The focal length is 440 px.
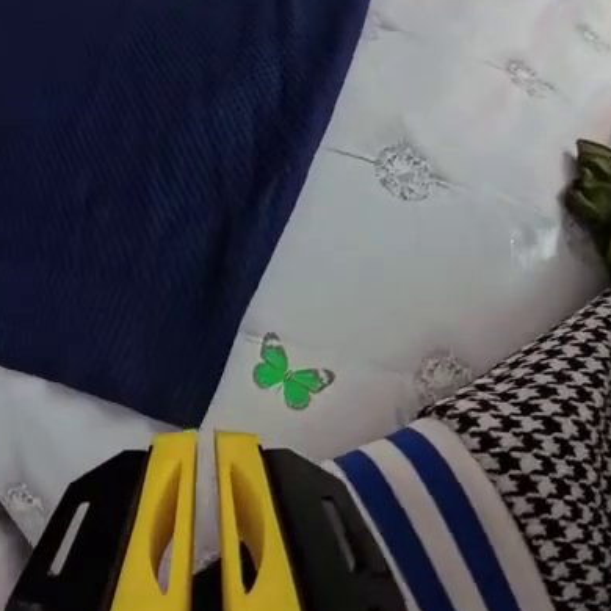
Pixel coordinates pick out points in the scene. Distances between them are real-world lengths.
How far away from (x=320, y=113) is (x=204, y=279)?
13.5cm

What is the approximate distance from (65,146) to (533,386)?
310 millimetres

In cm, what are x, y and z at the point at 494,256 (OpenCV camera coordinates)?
(12.0, -3.6, 27.9)

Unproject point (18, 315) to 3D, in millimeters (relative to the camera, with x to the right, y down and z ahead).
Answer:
(-175, -3, 236)

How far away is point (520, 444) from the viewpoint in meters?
0.178

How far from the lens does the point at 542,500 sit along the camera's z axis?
0.552 feet

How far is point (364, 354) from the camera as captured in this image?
0.828 ft

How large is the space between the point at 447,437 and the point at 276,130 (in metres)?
0.204

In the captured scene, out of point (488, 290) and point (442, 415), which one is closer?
point (442, 415)

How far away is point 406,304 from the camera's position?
0.263 meters

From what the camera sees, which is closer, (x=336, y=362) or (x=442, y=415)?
(x=442, y=415)

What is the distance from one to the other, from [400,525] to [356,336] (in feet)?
0.370

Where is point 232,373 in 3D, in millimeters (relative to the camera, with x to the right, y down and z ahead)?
(-40, 37, 241)

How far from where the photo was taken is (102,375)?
0.232 metres

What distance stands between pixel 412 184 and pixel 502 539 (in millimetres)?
208

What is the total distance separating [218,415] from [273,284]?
81mm

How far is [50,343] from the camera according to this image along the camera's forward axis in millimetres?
234

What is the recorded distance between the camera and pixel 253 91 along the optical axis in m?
0.286

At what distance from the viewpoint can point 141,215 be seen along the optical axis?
259mm

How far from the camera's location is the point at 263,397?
0.786ft
